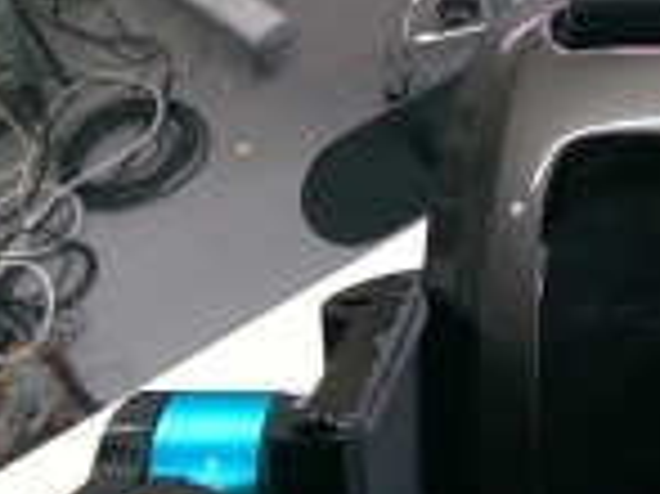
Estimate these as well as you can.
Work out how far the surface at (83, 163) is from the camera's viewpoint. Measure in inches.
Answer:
around 61.5 inches
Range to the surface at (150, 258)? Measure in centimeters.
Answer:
around 140.7 centimeters
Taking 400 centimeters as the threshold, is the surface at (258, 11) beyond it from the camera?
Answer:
no
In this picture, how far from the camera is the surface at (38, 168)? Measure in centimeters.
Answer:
around 156.9 centimeters
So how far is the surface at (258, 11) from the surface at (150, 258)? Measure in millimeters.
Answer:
around 452 millimeters
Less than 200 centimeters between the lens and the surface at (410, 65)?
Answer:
yes
